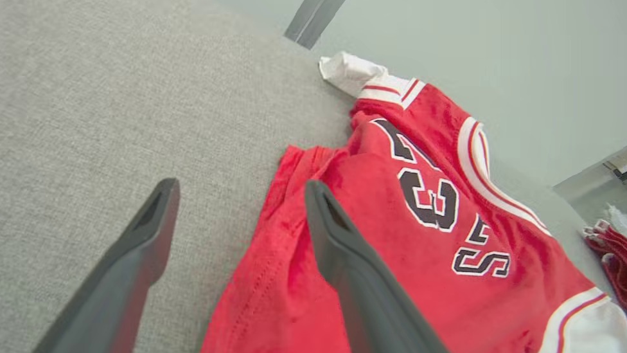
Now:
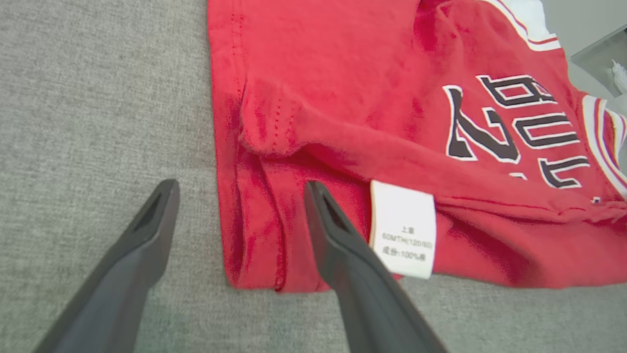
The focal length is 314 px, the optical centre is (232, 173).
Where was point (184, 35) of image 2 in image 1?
[277, 110]
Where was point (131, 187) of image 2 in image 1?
[255, 166]
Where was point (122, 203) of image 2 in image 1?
[251, 172]
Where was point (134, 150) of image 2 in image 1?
[256, 152]
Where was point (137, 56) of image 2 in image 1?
[256, 115]
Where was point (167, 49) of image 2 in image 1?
[269, 115]
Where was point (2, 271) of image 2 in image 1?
[206, 183]
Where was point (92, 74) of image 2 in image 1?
[238, 118]
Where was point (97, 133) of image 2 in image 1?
[241, 142]
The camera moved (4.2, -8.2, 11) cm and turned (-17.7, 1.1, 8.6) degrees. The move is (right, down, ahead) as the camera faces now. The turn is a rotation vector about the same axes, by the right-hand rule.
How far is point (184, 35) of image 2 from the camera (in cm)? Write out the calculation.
In image 1: (277, 110)
Lens distortion: small
Corrected for the turn = (277, 110) rotated by (17.7, -1.1, -8.6) degrees = (257, -7)
Disparity in x = 257 − 184 = 73 px
Pixels from centre = 257 − 232 = 25 px
Depth = (focal length × move right − pixels from centre × move ahead) ÷ disparity = (314 × 4.2 − 25 × 11) ÷ 73 = (1318.8 − 275) ÷ 73 = 1043.8 ÷ 73 = 14.3 cm
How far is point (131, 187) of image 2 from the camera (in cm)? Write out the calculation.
In image 1: (255, 166)
Lens distortion: small
Corrected for the turn = (255, 166) rotated by (17.7, -1.1, -8.6) degrees = (241, 62)
Disparity in y = 62 − 187 = -125 px
Pixels from centre = 62 − 173 = -111 px
Depth = (focal length × move down − pixels from centre × move ahead) ÷ disparity = (314 × (-8.2) − (-111) × 11) ÷ (-125) = (-2574.8 − (-1221)) ÷ (-125) = -1353.8 ÷ (-125) = 10.8 cm
